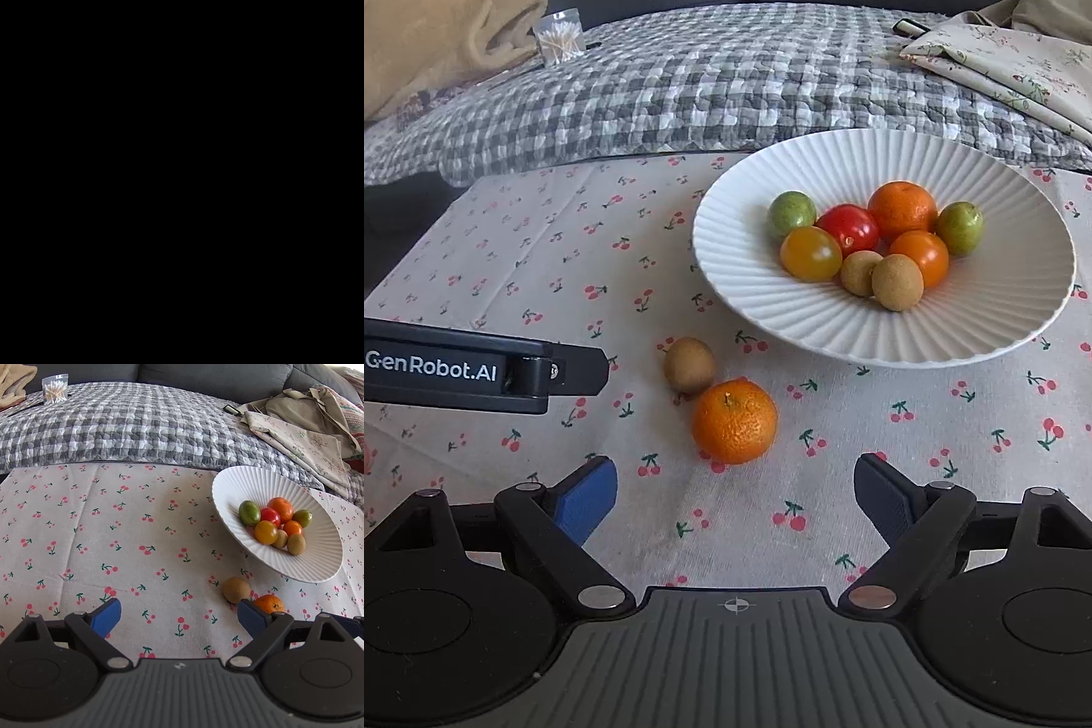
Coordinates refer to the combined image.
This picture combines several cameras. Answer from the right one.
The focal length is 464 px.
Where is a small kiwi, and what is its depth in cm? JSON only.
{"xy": [689, 365], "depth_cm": 21.7}
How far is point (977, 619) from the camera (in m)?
0.05
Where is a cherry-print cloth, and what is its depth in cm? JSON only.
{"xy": [1016, 419], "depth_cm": 19.0}
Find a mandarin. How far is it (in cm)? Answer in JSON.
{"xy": [735, 422], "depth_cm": 18.9}
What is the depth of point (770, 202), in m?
0.28
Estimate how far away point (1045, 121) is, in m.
0.30
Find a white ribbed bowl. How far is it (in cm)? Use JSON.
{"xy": [985, 320], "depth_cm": 19.4}
